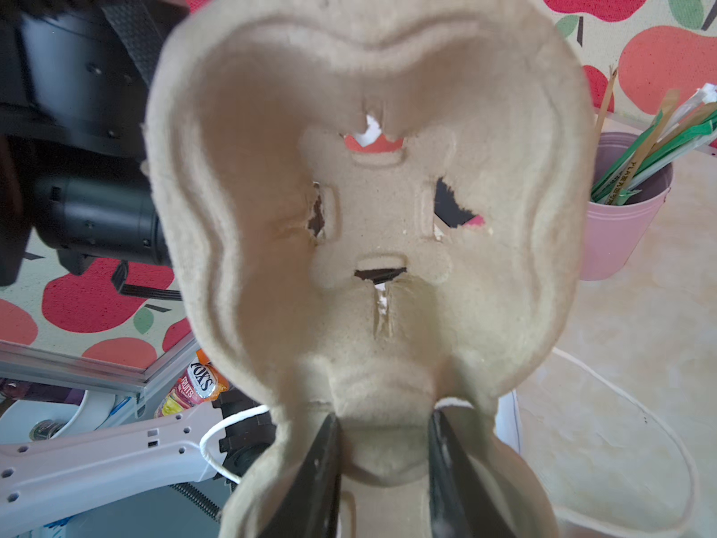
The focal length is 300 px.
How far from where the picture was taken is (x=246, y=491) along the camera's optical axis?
9.1 cm

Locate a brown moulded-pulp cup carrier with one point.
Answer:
(368, 233)

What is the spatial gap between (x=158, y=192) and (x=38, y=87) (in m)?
0.112

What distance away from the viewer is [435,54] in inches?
2.31

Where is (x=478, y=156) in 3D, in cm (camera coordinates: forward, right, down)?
(8.6, 3.6, -3.1)

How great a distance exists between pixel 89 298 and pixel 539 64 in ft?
2.232

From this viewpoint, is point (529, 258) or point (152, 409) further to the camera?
point (152, 409)

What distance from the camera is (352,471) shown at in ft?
0.308

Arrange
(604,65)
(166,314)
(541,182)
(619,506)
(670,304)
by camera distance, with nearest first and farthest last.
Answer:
(541,182) → (619,506) → (670,304) → (604,65) → (166,314)

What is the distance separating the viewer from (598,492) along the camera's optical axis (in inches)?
12.29

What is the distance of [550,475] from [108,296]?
2.290 ft

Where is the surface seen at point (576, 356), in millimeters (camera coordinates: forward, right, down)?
(370, 282, 105)

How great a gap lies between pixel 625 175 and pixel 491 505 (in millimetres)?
373

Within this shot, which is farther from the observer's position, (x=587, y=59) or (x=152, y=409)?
(x=152, y=409)

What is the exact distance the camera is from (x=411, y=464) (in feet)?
0.303

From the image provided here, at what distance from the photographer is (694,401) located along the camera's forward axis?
0.306 meters

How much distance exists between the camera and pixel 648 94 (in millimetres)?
450

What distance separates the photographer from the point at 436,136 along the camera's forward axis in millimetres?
89
